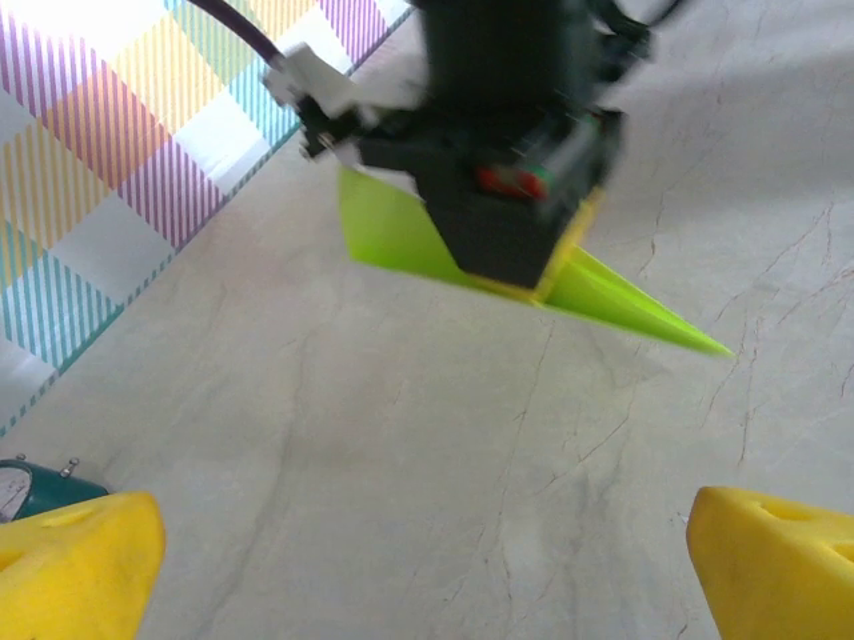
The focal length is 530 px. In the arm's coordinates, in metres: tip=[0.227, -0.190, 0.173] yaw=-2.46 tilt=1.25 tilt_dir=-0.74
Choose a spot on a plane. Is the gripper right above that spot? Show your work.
Plane: pixel (641, 310)
Where the gripper would land: below the image
Offset right in the image ~ 0.057 m
Offset up in the image ~ 0.104 m
Image right, in the arm's axes = (cos(yaw), sin(yaw)) = (cos(-2.46), sin(-2.46)) = (-0.777, -0.630)
Image up, in the arm's axes = (-sin(yaw), cos(yaw)) = (0.630, -0.777)
Move = offset right * image right + offset up * image up = 0.057 * (-0.777, -0.630) + 0.104 * (0.630, -0.777) = (0.021, -0.117) m
New position = tip + move = (0.227, -0.190) + (0.021, -0.117) = (0.248, -0.307) m
Distance to move = sqrt(0.021**2 + (-0.117)**2) = 0.119 m
Lined up (within 0.02 m)? 0.119 >= 0.02, so no
